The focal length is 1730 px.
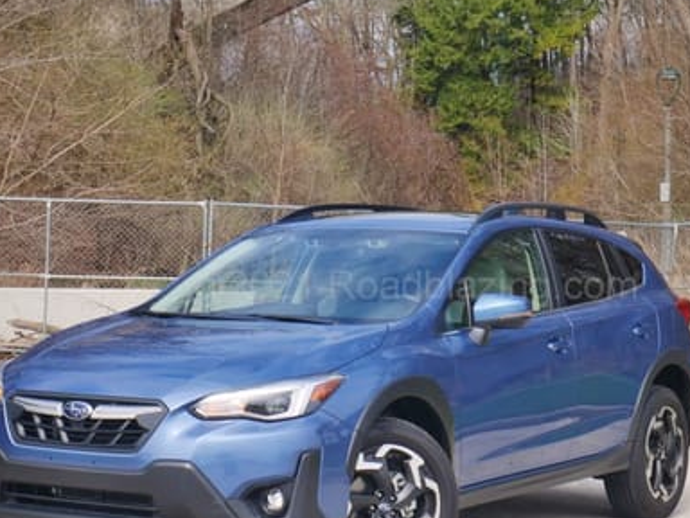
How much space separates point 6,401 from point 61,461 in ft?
1.60

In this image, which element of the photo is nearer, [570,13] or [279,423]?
[279,423]

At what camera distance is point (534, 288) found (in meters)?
8.94

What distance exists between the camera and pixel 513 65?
75.4 meters

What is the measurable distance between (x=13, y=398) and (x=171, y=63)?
103 feet

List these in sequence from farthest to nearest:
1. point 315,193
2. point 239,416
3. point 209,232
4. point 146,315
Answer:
point 315,193 → point 209,232 → point 146,315 → point 239,416

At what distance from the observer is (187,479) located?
267 inches

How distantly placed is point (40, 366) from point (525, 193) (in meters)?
62.9

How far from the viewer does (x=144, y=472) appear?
6.81m

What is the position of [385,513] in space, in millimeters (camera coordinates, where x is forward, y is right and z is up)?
(7340, 171, -1077)

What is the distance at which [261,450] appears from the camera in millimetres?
6860

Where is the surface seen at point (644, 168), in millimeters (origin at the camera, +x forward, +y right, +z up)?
(49843, 8624, 2617)

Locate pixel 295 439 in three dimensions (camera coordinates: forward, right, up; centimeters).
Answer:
(691, -20, -72)

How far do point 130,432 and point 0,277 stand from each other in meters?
18.1

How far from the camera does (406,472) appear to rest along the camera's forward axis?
7.44 metres

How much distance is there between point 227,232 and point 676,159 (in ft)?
67.8

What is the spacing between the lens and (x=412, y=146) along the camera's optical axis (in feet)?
218

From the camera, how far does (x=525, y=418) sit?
8417mm

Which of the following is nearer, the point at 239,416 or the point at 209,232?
the point at 239,416

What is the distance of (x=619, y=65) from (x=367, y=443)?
5624 centimetres

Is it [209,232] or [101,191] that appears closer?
[209,232]

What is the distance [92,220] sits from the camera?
88.1 feet

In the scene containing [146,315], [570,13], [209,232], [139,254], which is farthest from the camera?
[570,13]
